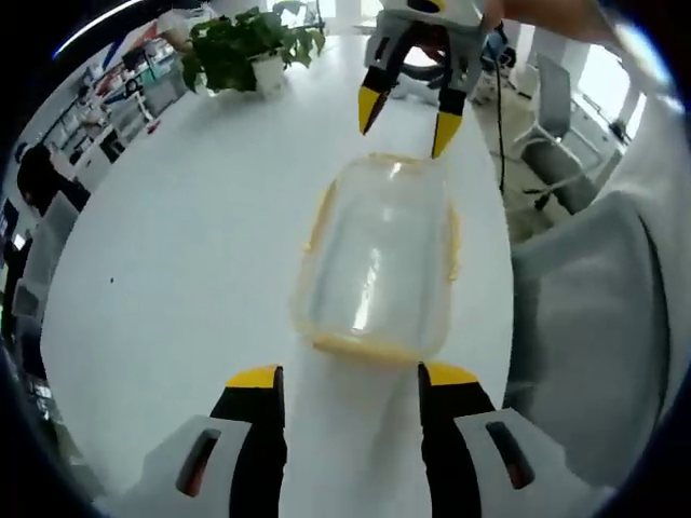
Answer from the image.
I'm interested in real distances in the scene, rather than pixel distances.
the spot at [290, 284] to the spot at [174, 386] straight line:
0.193 meters
the spot at [332, 406] camera depth:
0.175 meters
the spot at [296, 207] camera depth:
0.274 meters
farther one between the spot at [290, 284] and the spot at [396, 387]:
The spot at [290, 284]
distance from camera to the spot at [374, 202]:
0.275 meters
depth order the spot at [174, 386] vs the spot at [281, 79] - farther:
The spot at [281, 79]
3D distance between the spot at [396, 387] and the spot at [296, 207]:
0.230 meters
